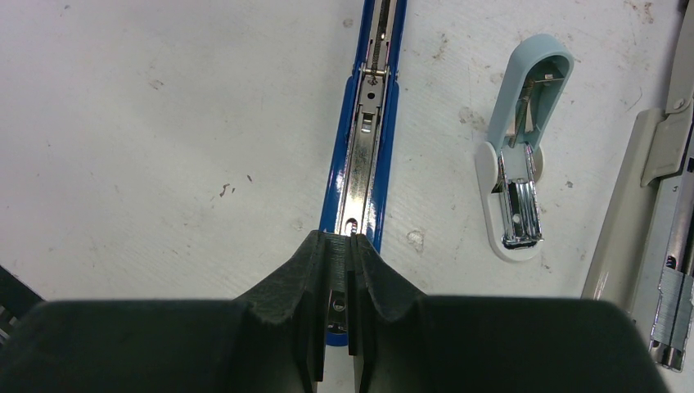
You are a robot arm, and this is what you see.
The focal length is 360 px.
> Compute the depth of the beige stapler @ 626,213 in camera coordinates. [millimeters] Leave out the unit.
193
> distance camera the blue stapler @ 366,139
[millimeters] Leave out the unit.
183
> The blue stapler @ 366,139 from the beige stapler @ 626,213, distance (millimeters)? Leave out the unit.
149
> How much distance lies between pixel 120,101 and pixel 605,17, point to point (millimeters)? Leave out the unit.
311
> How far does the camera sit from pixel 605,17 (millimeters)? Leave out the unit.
224
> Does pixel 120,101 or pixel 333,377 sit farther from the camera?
pixel 120,101
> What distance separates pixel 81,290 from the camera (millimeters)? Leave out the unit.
200
